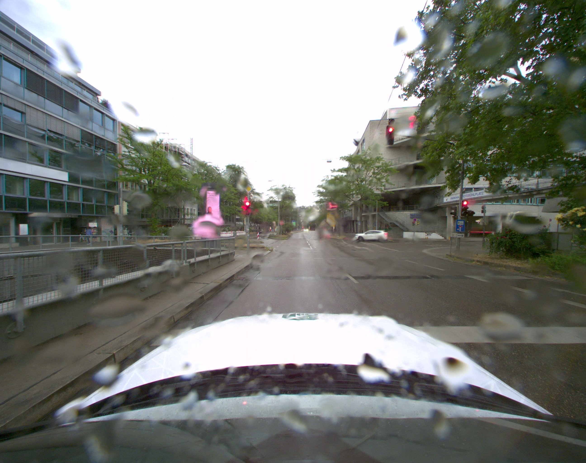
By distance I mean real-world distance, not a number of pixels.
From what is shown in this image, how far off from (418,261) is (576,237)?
5.02 metres

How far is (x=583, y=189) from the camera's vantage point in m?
12.2

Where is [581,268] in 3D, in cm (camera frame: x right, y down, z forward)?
(848, 113, 655)

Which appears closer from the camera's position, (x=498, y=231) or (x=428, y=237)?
(x=498, y=231)

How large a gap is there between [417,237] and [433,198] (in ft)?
21.2

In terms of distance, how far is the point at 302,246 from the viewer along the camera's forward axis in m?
20.7

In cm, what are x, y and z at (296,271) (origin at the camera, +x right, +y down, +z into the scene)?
(-4, 154, 826)

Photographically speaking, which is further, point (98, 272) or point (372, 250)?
point (372, 250)

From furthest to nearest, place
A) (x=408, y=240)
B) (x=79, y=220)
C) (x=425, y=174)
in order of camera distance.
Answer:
(x=408, y=240) > (x=79, y=220) > (x=425, y=174)

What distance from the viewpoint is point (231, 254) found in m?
10.0

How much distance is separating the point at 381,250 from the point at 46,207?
3017 centimetres

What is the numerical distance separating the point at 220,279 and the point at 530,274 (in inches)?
397

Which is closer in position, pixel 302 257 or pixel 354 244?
pixel 302 257

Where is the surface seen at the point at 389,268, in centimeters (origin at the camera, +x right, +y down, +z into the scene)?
(372, 152, 882)

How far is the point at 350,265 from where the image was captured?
31.9 ft

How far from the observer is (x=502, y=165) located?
521 inches

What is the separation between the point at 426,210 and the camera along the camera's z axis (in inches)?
1473

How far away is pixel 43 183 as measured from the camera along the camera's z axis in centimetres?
2172

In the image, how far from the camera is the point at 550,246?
38.8 ft

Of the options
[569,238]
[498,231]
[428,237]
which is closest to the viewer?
[569,238]

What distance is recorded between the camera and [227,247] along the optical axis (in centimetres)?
944

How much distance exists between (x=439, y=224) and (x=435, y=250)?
24484mm

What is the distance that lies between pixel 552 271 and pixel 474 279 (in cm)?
294
